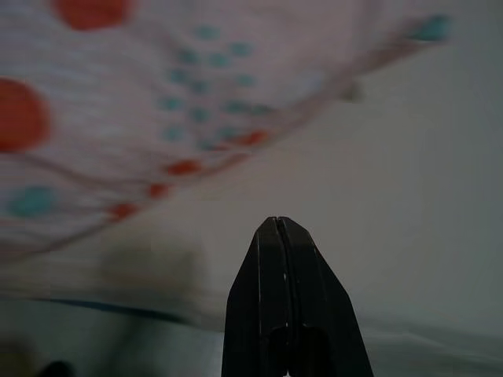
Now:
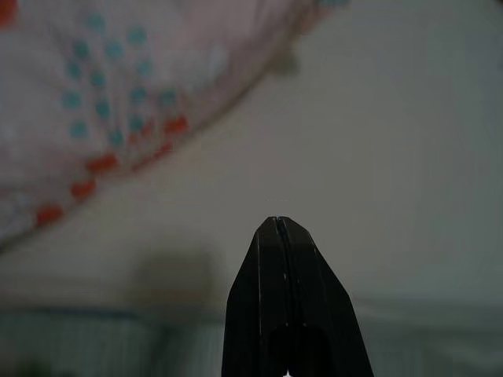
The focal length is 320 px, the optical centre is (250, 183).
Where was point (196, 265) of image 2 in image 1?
hidden
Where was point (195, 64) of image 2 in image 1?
[290, 83]
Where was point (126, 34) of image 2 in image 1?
[230, 47]
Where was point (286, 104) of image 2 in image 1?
[350, 127]
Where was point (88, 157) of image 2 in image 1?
[174, 159]
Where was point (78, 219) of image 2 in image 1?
[146, 216]
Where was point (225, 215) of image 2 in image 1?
hidden
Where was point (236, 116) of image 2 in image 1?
[303, 134]
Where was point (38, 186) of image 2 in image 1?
[125, 182]
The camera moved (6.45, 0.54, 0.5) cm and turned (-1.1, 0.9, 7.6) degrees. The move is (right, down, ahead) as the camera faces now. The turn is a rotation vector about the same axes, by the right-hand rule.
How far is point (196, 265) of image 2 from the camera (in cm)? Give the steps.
Match in image 1: hidden, so can't triangulate
Depth by eye ≈ 31.6 cm
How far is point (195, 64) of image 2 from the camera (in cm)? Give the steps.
Match in image 1: (290, 83)
Lens distortion: small
With the camera's turn undone = (290, 83) rotated by (1.1, -0.9, -7.6) degrees = (271, 72)
Shift in x = 271 − 195 = 76 px
Pixels from centre = 271 − 250 = 21 px
Depth = (focal length × move right − pixels from centre × move ahead) / shift = (320 × 6.45 − 21 × 0.5) / 76 = (2064 − 10.5) / 76 = 2053.5 / 76 = 27.0 cm
